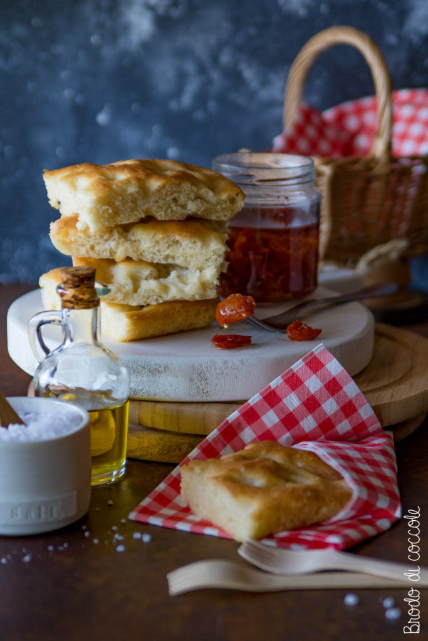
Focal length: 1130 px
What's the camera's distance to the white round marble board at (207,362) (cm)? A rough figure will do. 71 centimeters.
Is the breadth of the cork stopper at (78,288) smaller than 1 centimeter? No.
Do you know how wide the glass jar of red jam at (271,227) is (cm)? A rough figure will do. 7 centimeters.
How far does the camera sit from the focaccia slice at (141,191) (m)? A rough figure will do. 0.73 meters.
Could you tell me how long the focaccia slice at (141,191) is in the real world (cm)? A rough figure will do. 13 centimeters.
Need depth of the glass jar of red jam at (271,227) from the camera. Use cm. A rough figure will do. 84 centimeters.
